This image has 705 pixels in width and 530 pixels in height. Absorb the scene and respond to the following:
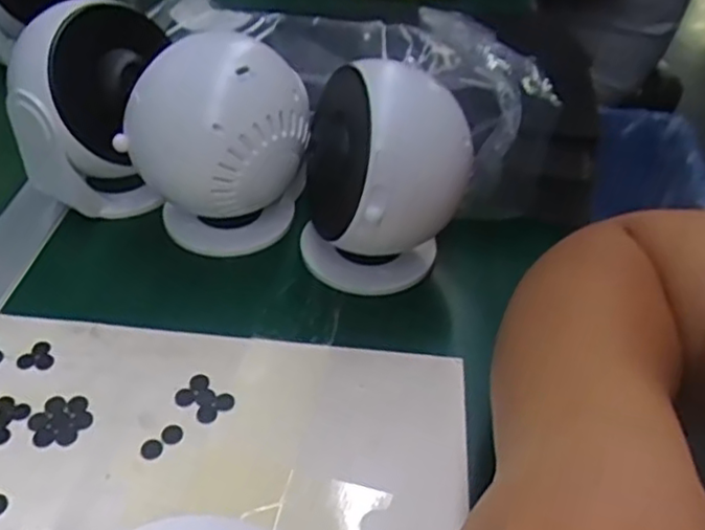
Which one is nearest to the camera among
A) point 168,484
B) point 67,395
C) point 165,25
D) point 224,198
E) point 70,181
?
point 168,484

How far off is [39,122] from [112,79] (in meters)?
0.050

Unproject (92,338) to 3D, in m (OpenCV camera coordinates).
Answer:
(-0.144, 0.041, 0.383)

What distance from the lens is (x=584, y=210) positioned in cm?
47.0

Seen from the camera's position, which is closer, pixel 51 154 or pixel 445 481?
pixel 445 481

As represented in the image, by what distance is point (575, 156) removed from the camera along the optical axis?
46.2cm

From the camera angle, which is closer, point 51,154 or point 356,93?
point 356,93

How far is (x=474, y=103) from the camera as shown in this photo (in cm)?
47.0

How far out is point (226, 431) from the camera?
13.47 inches

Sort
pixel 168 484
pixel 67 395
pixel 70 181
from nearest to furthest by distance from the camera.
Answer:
pixel 168 484
pixel 67 395
pixel 70 181

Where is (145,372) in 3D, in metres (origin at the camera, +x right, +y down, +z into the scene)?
(-0.110, 0.057, 0.366)

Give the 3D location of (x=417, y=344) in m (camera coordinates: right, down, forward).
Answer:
(0.037, 0.044, 0.389)

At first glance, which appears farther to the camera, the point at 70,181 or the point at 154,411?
the point at 70,181

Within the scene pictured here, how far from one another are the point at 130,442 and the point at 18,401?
2.60 inches

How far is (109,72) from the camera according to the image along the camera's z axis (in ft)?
1.364

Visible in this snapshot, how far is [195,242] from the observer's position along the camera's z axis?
444 mm

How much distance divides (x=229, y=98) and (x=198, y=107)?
0.018 metres

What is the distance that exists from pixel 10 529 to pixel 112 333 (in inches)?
4.52

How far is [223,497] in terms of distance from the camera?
31.7cm

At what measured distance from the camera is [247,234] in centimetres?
45.2

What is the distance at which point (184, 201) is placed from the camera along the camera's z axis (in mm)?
405

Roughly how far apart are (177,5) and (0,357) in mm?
339

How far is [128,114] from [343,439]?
0.706 feet
